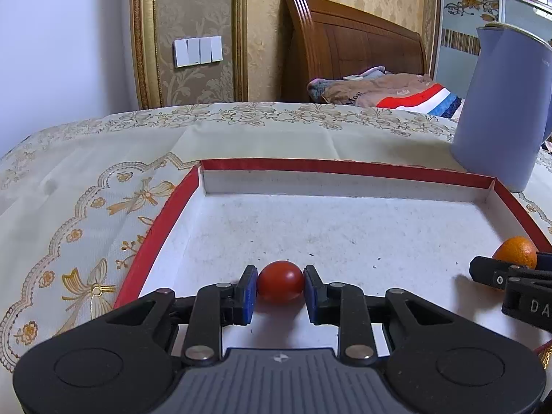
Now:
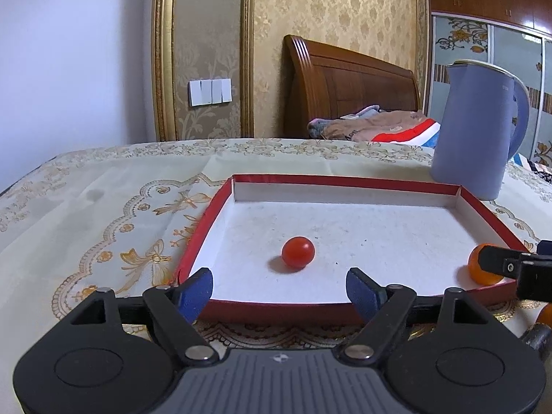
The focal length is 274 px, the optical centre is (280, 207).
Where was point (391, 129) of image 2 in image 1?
[398, 93]
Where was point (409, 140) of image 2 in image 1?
[417, 105]
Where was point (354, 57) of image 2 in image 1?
[359, 15]
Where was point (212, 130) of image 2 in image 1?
[201, 92]
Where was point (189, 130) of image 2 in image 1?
[175, 94]
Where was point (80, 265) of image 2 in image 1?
[23, 291]
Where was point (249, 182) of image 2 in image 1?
[222, 170]
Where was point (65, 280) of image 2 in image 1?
[7, 312]
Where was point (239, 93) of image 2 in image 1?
[231, 52]
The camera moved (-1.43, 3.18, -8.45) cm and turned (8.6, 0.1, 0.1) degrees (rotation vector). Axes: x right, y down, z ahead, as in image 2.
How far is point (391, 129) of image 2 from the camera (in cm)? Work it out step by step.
In image 1: (398, 93)
Lens distortion: too large to triangulate
Estimated depth ≈ 118.6 cm
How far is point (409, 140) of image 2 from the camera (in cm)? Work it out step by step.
In image 1: (417, 105)
Lens distortion: too large to triangulate
Estimated depth ≈ 122.0 cm
